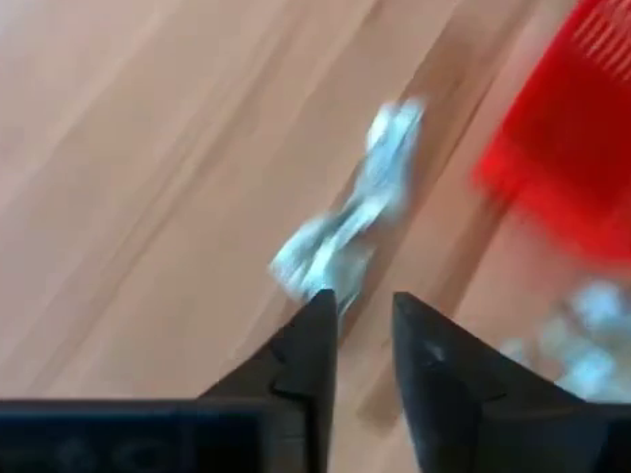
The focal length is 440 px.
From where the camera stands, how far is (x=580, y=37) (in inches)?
10.02

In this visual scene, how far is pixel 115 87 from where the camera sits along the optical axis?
0.226m

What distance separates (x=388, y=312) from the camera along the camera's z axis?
222mm

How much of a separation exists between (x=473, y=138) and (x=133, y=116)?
0.595 feet

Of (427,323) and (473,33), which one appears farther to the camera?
(473,33)

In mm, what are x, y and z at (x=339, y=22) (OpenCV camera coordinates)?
(14, -119, 243)

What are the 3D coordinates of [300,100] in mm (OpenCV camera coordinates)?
(-8, -72, 234)

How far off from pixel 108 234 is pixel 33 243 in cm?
3.4

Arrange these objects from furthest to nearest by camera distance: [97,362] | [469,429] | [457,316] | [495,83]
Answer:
[495,83], [457,316], [97,362], [469,429]

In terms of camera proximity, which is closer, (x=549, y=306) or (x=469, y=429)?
(x=469, y=429)

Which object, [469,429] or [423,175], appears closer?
[469,429]

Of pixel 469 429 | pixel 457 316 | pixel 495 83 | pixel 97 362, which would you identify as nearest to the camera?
pixel 469 429

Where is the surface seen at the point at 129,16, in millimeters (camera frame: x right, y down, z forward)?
(-98, -115, 232)

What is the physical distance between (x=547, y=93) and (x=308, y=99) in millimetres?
139

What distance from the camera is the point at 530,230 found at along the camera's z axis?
0.237m

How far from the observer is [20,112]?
0.219 metres

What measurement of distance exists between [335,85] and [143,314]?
0.153 meters

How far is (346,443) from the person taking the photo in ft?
0.691

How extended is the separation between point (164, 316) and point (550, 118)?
0.235 meters

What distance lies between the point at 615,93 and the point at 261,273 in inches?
9.10

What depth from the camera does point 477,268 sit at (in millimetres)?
230

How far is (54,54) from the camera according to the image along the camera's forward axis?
0.738ft

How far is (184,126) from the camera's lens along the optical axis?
22.6 centimetres
